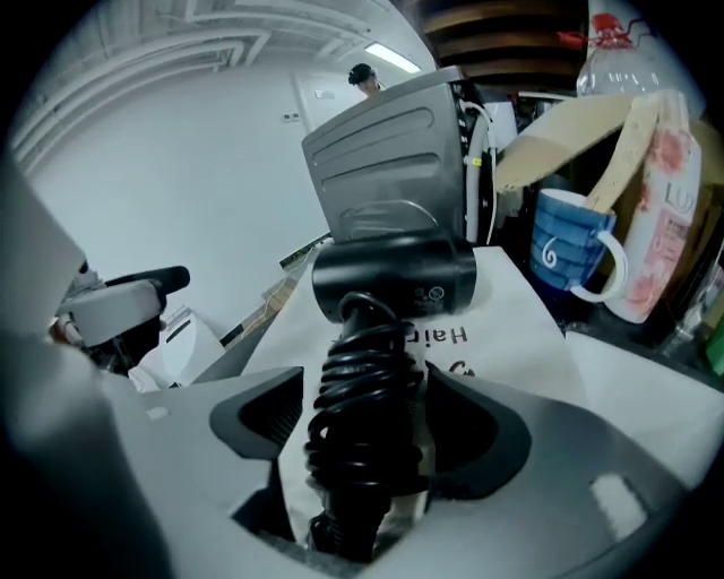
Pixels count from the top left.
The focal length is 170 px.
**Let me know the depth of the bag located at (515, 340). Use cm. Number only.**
9.1

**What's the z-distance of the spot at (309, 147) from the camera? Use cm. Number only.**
45.4

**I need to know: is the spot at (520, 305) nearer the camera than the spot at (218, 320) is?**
yes

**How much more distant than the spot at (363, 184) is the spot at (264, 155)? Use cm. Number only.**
83.9

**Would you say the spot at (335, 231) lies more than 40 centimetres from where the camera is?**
yes

